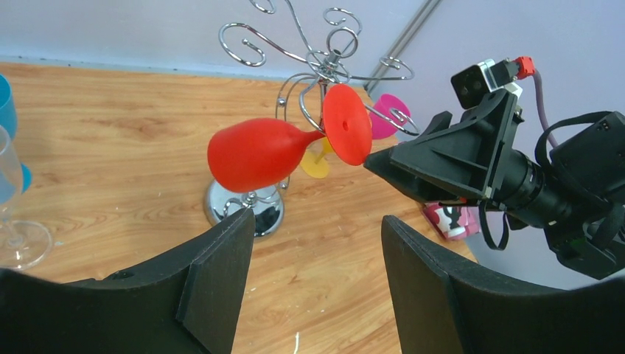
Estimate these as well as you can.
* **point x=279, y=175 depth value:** 0.332 meters
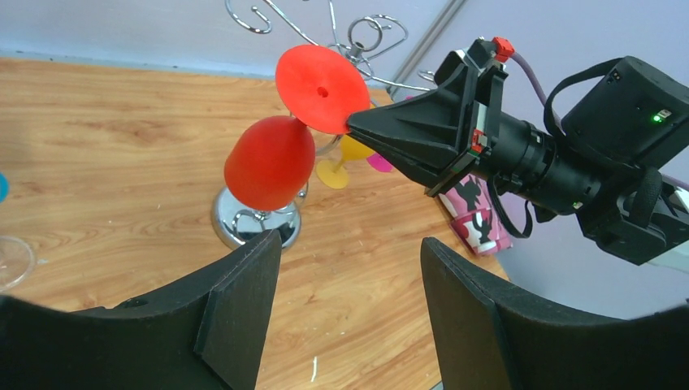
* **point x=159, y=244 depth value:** 0.481 meters
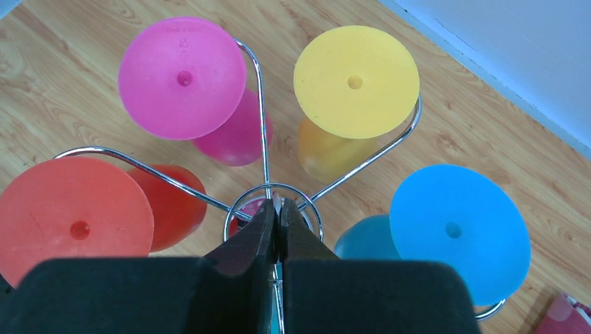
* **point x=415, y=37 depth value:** 0.570 meters
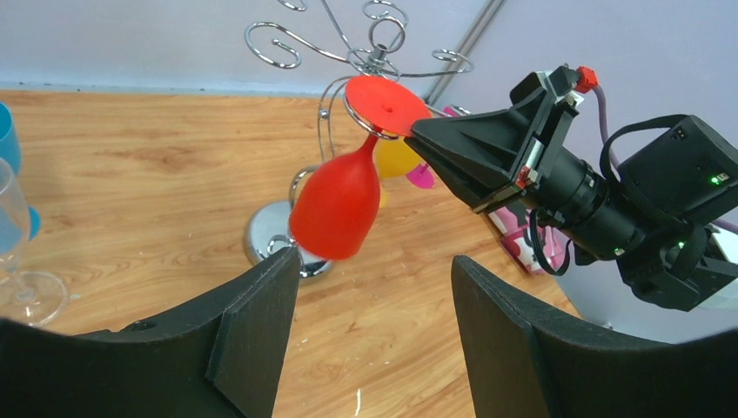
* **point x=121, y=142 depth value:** 0.563 meters
